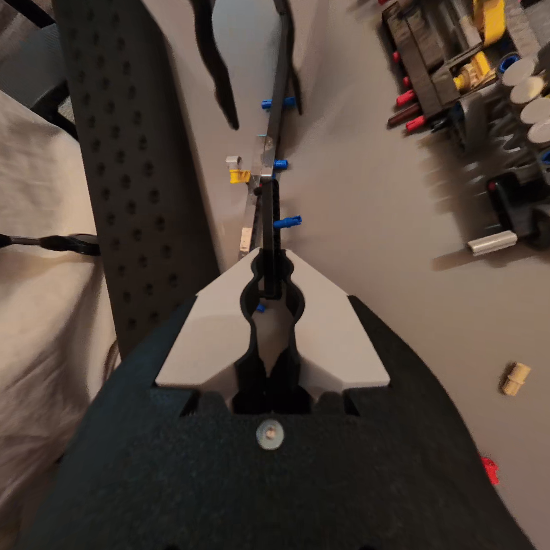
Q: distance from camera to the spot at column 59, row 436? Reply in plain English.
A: The range from the camera to the spot at column 59, row 436 is 22.0 cm.
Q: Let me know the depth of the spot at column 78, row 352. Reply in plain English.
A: From the lens, the spot at column 78, row 352 is about 22.1 cm away.
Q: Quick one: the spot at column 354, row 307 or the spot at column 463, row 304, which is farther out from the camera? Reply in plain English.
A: Of the spot at column 463, row 304 and the spot at column 354, row 307, the one with the larger depth is the spot at column 463, row 304.
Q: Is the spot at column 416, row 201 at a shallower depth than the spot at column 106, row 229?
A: yes
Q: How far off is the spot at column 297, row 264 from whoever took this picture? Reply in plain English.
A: The spot at column 297, row 264 sits 11.5 cm from the camera.
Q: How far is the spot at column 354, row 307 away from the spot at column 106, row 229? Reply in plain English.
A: The actual distance between the spot at column 354, row 307 and the spot at column 106, row 229 is close to 19.9 cm.
